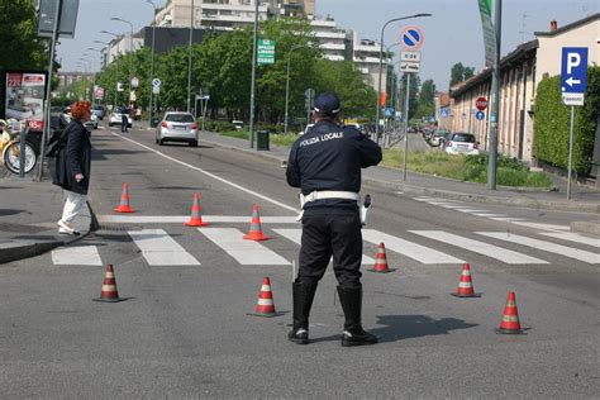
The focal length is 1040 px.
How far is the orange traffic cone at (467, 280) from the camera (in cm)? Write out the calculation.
Edges: (466, 262), (466, 297)
True span: about 34.0 cm
Span in the image = 297 - 262 = 35 px
Distance from the camera = focal length * true span / span in the image = 1040 * 34.0 / 35 = 1010.3 cm
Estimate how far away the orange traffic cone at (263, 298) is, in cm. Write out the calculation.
Edges: (268, 276), (258, 315)
True span: about 33.9 cm
Span in the image = sqrt((268 - 258)^2 + (315 - 276)^2) = 40 px
Distance from the camera = focal length * true span / span in the image = 1040 * 33.9 / 40 = 881.4 cm
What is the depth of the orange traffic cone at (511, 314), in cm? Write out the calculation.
Edges: (510, 291), (510, 333)
True span: about 33.4 cm
Span in the image = 333 - 291 = 42 px
Distance from the camera = focal length * true span / span in the image = 1040 * 33.4 / 42 = 827.0 cm
